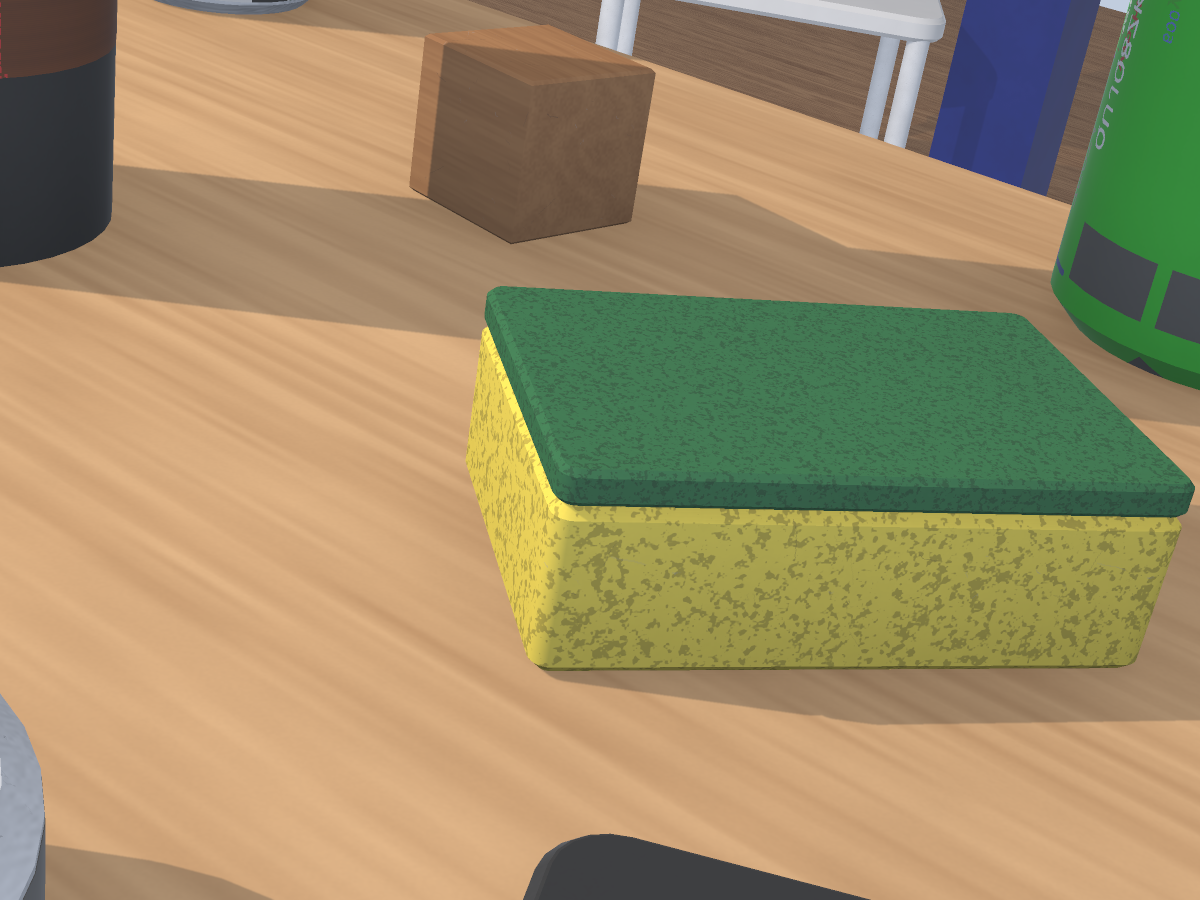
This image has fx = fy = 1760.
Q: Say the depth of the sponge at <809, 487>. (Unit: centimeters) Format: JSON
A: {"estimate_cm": 26}
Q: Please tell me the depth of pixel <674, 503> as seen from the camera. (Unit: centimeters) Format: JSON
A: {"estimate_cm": 25}
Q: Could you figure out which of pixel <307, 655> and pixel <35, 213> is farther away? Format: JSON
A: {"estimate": "pixel <35, 213>"}
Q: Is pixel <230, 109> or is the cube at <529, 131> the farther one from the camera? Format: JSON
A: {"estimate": "pixel <230, 109>"}
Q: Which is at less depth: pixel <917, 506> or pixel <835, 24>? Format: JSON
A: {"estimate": "pixel <917, 506>"}
